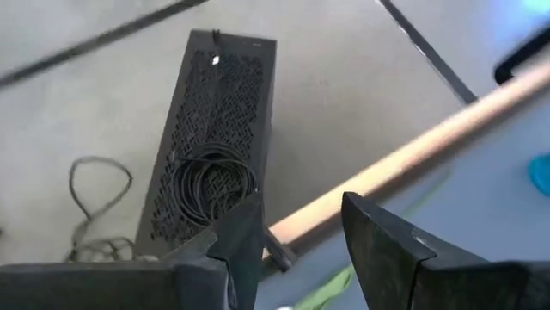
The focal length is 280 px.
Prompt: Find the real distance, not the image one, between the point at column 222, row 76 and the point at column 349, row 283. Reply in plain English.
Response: The point at column 222, row 76 and the point at column 349, row 283 sit about 0.579 meters from each other.

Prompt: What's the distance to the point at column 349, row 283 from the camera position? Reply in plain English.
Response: The distance between the lens and the point at column 349, row 283 is 0.332 meters.

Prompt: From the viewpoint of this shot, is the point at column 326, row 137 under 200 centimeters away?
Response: Yes.

